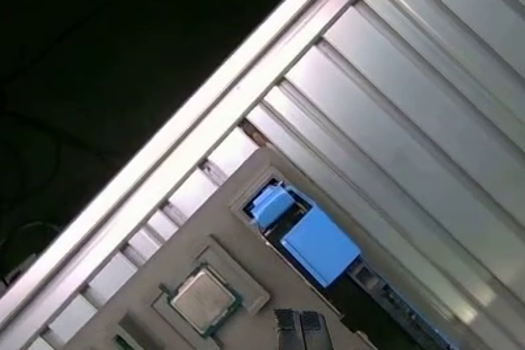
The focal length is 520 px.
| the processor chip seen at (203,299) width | 4 cm |
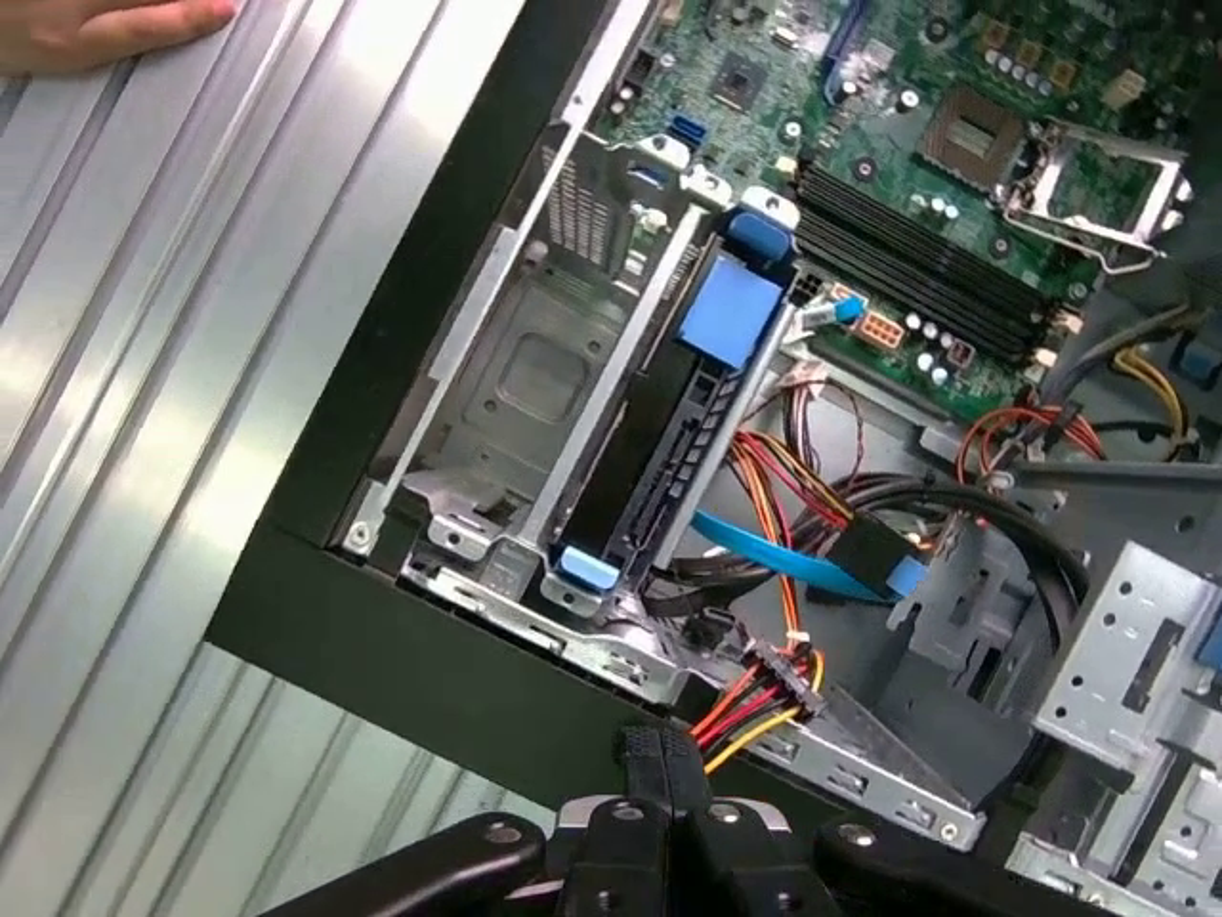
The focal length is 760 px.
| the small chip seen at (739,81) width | 2 cm |
